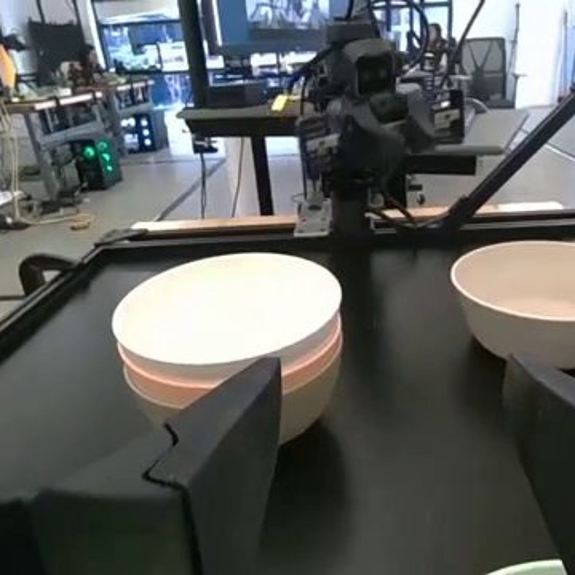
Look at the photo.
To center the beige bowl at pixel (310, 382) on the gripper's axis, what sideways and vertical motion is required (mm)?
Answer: left 35 mm, down 110 mm
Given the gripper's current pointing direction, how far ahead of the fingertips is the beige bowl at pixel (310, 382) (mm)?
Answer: 193 mm
